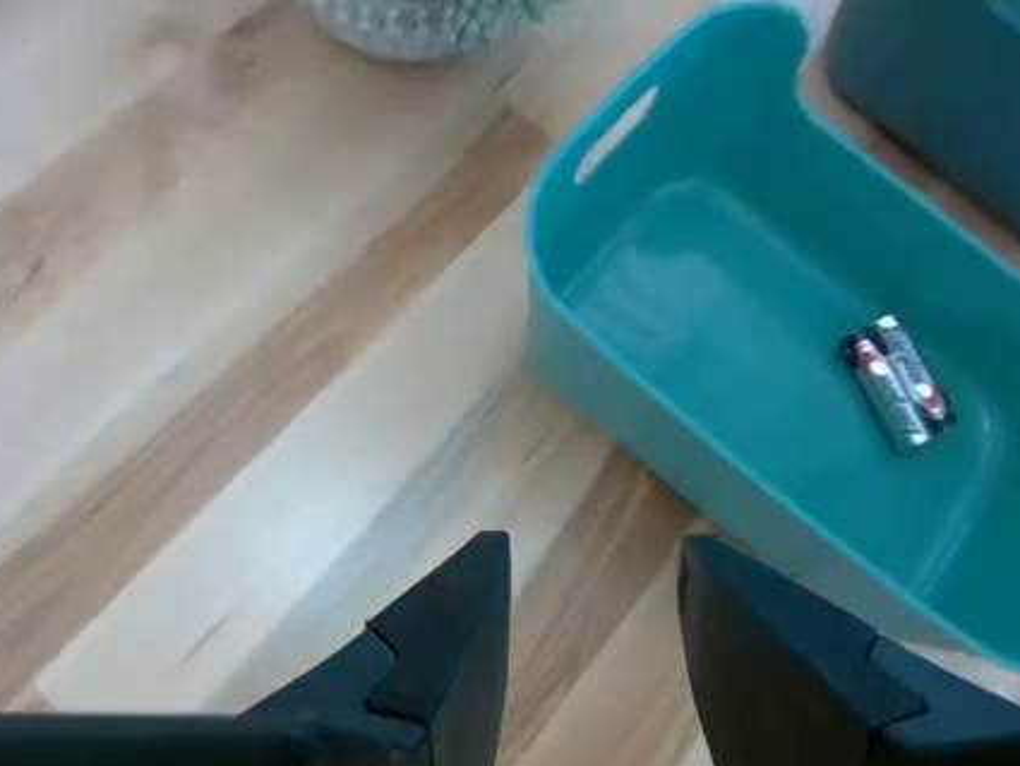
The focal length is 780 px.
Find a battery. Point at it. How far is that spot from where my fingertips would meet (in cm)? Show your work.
Where the fingertips would meet: at (599, 579), depth ≈ 11.0 cm
Battery: at (901, 419), depth ≈ 28.7 cm
Forward = object depth - fingertip depth = 28.7 - 11.0 = 17.7 cm
Right of the fingertips ≈ 12.8 cm
Down from the fingertips ≈ -2.8 cm
Total distance = sqrt(forward^2 + right^2 + down^2) = sqrt(17.7^2 + 12.8^2 + (-2.8)^2) = 22.0 cm
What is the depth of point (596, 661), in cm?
25.8
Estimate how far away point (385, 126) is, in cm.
30.3
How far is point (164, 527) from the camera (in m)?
0.250
